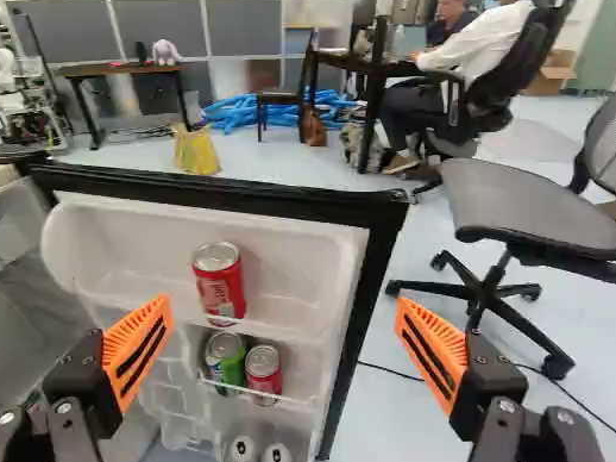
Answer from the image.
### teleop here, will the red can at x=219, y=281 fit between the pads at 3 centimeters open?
Nope

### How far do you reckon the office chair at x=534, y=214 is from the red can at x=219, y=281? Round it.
87 centimeters

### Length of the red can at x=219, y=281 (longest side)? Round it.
9 centimeters

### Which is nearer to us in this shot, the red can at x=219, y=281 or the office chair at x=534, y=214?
The red can

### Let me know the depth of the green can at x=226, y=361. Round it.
44 centimeters

